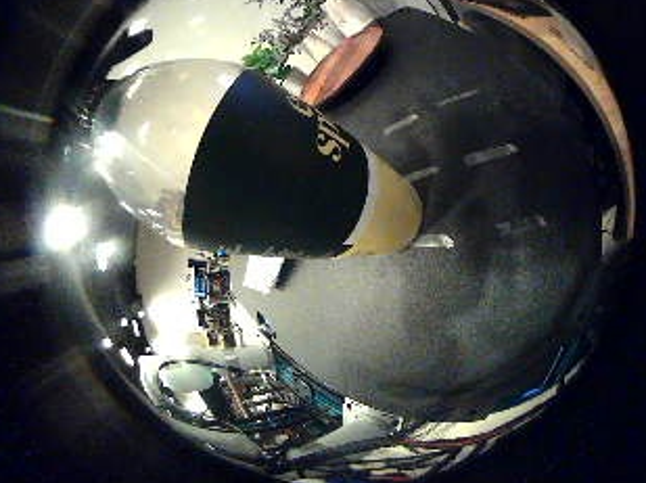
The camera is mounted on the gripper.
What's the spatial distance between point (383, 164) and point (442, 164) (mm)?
79

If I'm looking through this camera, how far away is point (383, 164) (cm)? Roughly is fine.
8

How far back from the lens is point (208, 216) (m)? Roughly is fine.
0.04

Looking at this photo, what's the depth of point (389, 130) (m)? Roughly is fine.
0.15

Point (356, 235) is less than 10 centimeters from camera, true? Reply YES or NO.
YES

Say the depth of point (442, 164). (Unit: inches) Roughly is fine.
4

